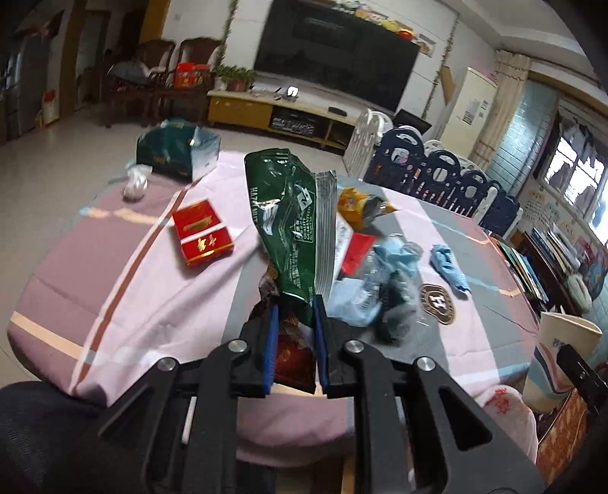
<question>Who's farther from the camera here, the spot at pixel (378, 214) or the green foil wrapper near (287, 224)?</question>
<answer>the spot at pixel (378, 214)</answer>
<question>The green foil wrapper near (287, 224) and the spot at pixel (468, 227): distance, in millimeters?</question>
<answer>751 mm</answer>
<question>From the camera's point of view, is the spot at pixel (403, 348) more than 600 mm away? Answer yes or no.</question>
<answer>no</answer>
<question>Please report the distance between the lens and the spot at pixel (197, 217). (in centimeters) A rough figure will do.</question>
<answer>27 cm</answer>
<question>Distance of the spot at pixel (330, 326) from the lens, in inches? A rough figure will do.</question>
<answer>4 in</answer>
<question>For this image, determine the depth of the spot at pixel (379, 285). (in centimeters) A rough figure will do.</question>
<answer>25 cm</answer>
